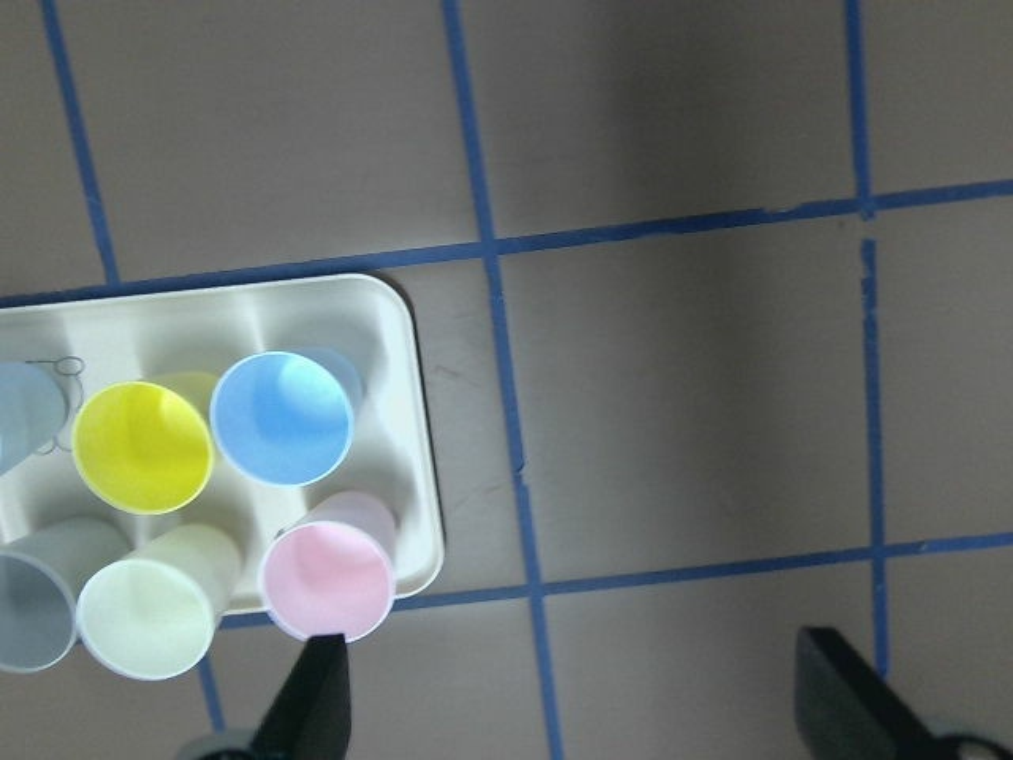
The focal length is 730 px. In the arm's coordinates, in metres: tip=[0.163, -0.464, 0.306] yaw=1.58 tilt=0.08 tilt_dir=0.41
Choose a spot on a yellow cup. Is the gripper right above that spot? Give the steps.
Yellow cup: at (143, 434)
Spot straight below the gripper: (518, 383)
Offset right in the image ~ -0.225 m
Offset up in the image ~ -0.021 m
Image right, in the arm's axes = (cos(yaw), sin(yaw)) = (cos(1.58), sin(1.58)) = (-0.009, 1.000)
Image up, in the arm's axes = (-sin(yaw), cos(yaw)) = (-1.000, -0.009)
Move = offset right * image right + offset up * image up = -0.225 * (-0.009, 1.000) + (-0.021) * (-1.000, -0.009) = (0.023, -0.225) m
Target = tip + move = (0.163, -0.464) + (0.023, -0.225) = (0.186, -0.689) m
Length of the move = sqrt(0.023**2 + (-0.225)**2) = 0.226 m
Lined up (within 0.02 m)? 0.226 >= 0.02, so no
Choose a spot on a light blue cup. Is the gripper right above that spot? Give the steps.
Light blue cup: at (282, 404)
Spot straight below the gripper: (518, 383)
Offset right in the image ~ -0.141 m
Offset up in the image ~ -0.004 m
Image right, in the arm's axes = (cos(yaw), sin(yaw)) = (cos(1.58), sin(1.58)) = (-0.009, 1.000)
Image up, in the arm's axes = (-sin(yaw), cos(yaw)) = (-1.000, -0.009)
Move = offset right * image right + offset up * image up = -0.141 * (-0.009, 1.000) + (-0.004) * (-1.000, -0.009) = (0.005, -0.141) m
Target = tip + move = (0.163, -0.464) + (0.005, -0.141) = (0.168, -0.605) m
Length of the move = sqrt(0.005**2 + (-0.141)**2) = 0.141 m
Lined up (within 0.02 m)? 0.141 >= 0.02, so no
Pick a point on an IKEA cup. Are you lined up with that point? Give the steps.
IKEA cup: at (325, 578)
Spot straight below the gripper: (518, 383)
Offset right in the image ~ -0.118 m
Offset up in the image ~ -0.106 m
Image right, in the arm's axes = (cos(yaw), sin(yaw)) = (cos(1.58), sin(1.58)) = (-0.009, 1.000)
Image up, in the arm's axes = (-sin(yaw), cos(yaw)) = (-1.000, -0.009)
Move = offset right * image right + offset up * image up = -0.118 * (-0.009, 1.000) + (-0.106) * (-1.000, -0.009) = (0.107, -0.117) m
Target = tip + move = (0.163, -0.464) + (0.107, -0.117) = (0.270, -0.581) m
Length of the move = sqrt(0.107**2 + (-0.117)**2) = 0.159 m
Lined up (within 0.02 m)? 0.159 >= 0.02, so no
